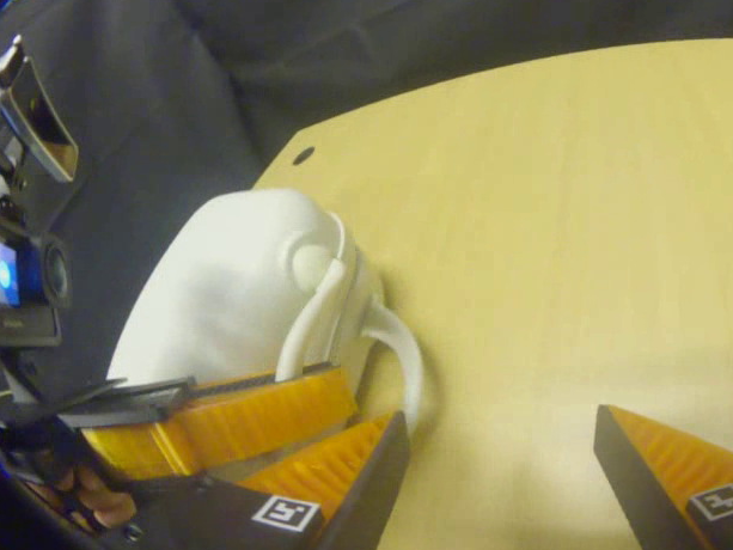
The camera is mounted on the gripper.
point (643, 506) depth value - 71 mm
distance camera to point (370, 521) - 93 mm
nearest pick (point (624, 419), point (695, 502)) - point (695, 502)
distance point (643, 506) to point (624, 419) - 42 mm
